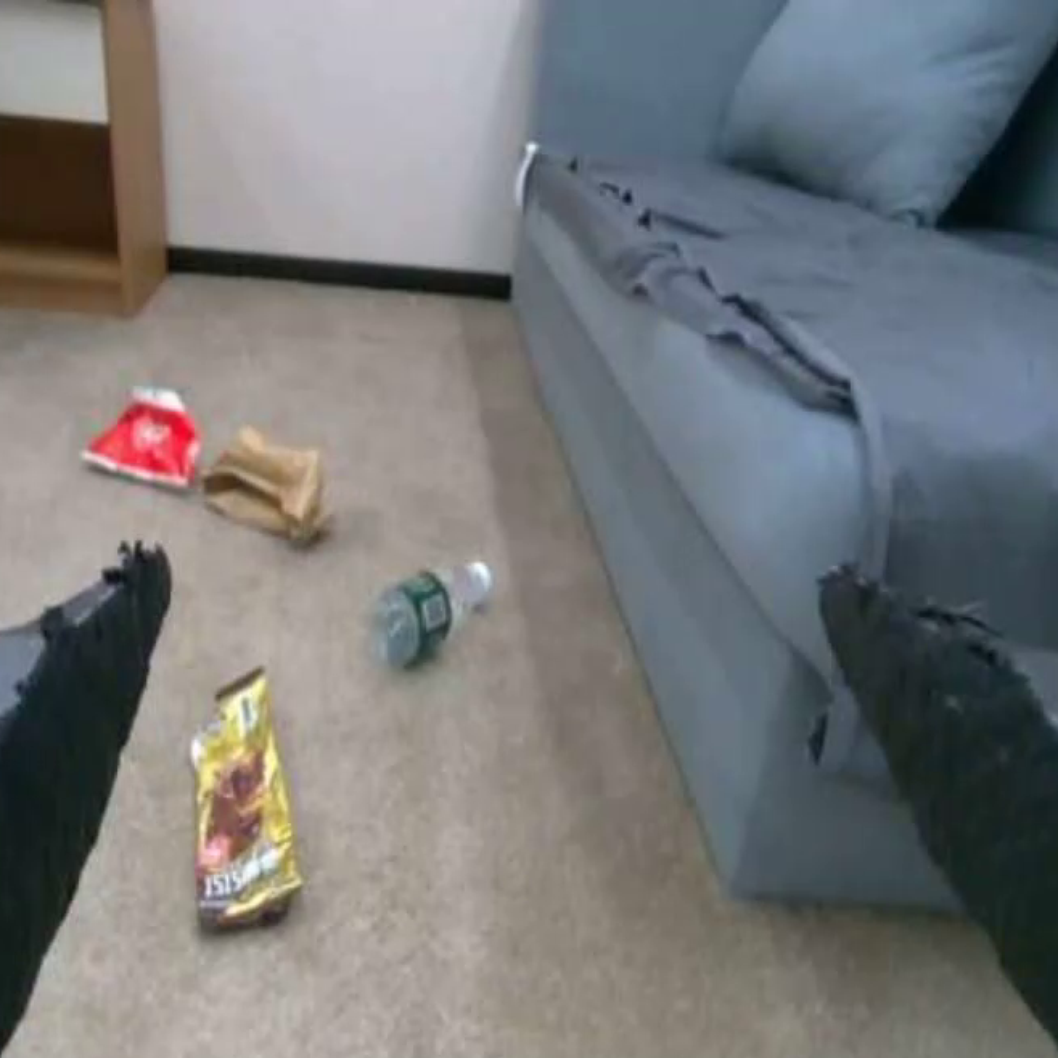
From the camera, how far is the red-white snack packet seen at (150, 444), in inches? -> 41.3
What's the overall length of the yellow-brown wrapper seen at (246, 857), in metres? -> 0.198
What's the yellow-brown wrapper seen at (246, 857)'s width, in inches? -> 2.8
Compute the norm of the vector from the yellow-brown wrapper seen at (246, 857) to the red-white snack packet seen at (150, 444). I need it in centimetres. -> 59.0
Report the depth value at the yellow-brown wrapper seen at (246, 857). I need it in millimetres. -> 597
